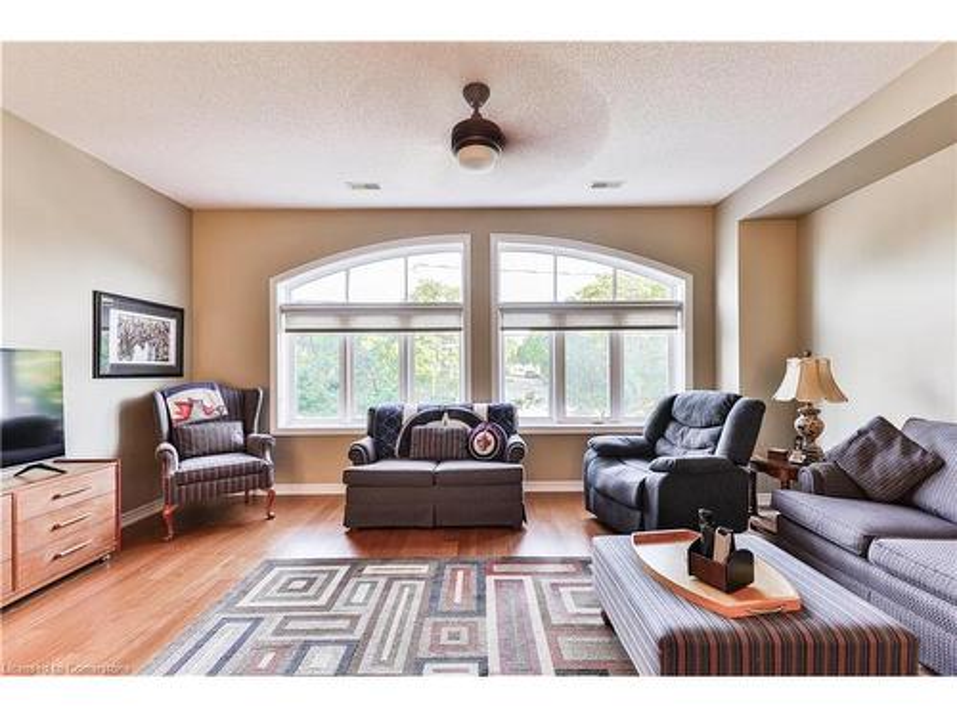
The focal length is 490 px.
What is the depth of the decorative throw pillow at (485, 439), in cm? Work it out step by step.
Opposite edges: (468, 442), (507, 441)
Physical size ≈ 30.1 cm
Size in the image = sqrt((507 - 468)^2 + (442 - 441)^2) = 39 px
Distance from the camera = focal length * physical size / size in the image = 490 * 30.1 / 39 = 378.2 cm
